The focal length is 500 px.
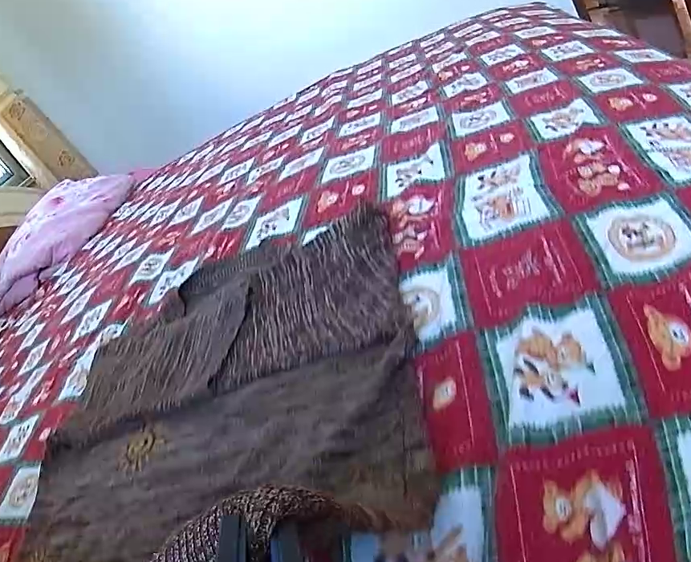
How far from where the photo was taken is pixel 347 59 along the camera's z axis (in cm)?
217.0

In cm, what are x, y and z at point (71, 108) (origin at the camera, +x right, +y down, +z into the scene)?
(-135.0, -99.0, 220.9)

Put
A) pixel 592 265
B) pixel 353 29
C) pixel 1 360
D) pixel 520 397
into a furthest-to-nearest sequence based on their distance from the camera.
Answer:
1. pixel 353 29
2. pixel 1 360
3. pixel 592 265
4. pixel 520 397

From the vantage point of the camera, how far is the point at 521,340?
28.5 cm

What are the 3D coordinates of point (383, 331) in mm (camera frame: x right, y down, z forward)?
(26, 34, 339)

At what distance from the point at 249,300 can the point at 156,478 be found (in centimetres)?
19.0

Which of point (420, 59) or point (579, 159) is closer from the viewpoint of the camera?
point (579, 159)

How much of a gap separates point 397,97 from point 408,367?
27.13 inches

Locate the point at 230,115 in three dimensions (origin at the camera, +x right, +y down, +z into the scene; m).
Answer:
(-0.527, -0.846, 2.329)

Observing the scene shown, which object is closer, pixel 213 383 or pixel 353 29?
pixel 213 383

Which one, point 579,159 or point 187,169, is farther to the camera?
point 187,169

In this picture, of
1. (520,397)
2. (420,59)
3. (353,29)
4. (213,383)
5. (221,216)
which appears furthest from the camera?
(353,29)

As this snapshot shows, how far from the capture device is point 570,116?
1.637 feet

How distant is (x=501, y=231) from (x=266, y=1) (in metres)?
2.119

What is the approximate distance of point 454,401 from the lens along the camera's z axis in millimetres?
272

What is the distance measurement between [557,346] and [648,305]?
0.215 ft

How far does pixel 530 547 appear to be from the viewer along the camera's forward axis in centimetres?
19.1

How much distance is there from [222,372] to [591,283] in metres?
0.290

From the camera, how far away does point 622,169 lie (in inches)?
14.81

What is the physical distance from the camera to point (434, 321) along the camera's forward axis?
0.340m

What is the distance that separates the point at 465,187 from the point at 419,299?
17.0cm

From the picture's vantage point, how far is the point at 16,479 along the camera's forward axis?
44.8cm

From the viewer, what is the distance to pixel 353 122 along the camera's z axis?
84.1 cm
